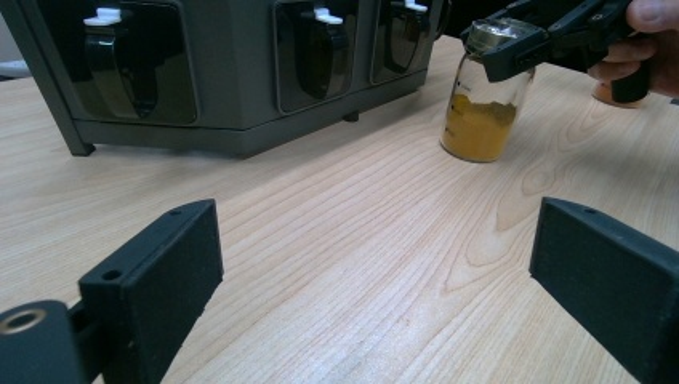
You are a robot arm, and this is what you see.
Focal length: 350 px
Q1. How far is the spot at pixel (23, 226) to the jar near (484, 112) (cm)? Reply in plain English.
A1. approx 32.7 cm

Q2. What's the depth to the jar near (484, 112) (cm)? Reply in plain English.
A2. The depth is 28.4 cm.

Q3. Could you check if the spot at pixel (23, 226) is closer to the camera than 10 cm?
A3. No.

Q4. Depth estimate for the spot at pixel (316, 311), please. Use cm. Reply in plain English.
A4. The spot at pixel (316, 311) sits about 17.2 cm away.

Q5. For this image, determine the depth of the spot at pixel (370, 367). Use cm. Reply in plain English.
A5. The depth is 15.2 cm.

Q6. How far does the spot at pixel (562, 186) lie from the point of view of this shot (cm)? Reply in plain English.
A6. About 28.4 cm.

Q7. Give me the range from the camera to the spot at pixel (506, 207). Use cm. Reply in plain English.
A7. About 25.5 cm.

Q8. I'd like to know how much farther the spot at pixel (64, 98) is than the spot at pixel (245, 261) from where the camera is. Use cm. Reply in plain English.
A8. Just about 7.0 cm.

